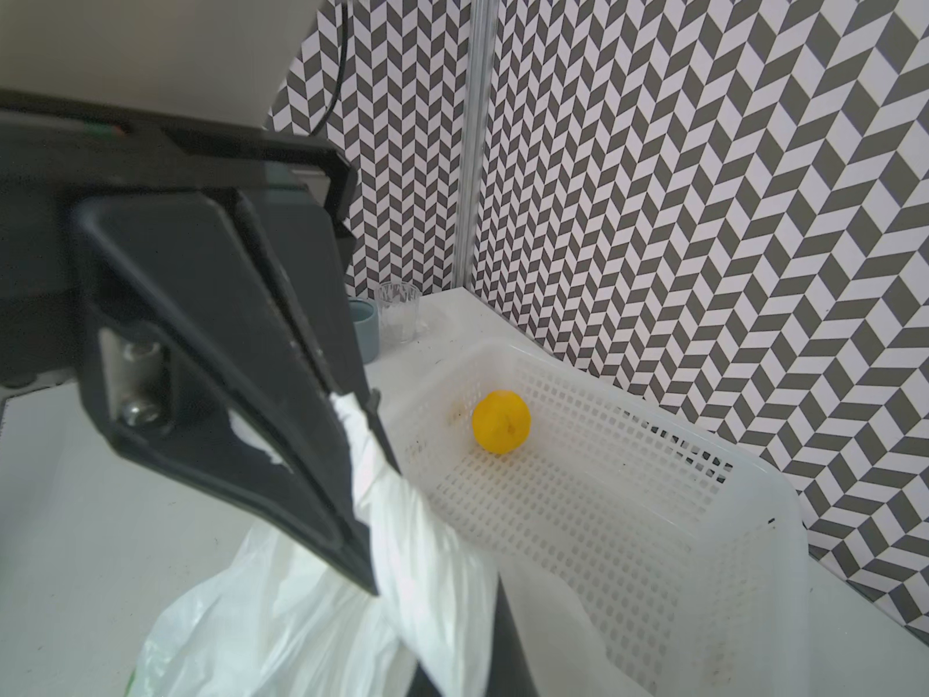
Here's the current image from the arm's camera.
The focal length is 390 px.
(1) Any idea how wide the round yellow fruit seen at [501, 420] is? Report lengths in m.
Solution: About 0.073 m.
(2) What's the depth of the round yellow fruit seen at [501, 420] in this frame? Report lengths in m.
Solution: About 0.468 m.
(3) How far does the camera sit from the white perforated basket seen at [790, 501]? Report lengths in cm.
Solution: About 35.4 cm.
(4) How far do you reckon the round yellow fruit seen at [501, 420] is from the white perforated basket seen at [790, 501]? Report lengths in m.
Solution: About 0.274 m.
